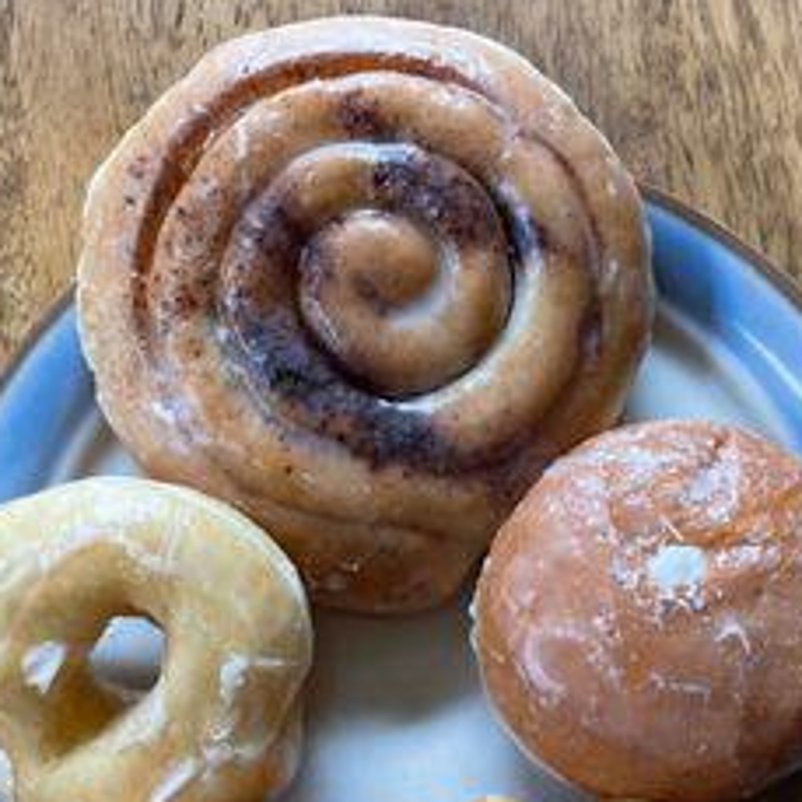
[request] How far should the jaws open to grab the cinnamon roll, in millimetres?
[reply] For the cinnamon roll, the width is 117 millimeters.
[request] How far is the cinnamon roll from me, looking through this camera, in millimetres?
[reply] The camera is separated from the cinnamon roll by 612 millimeters.
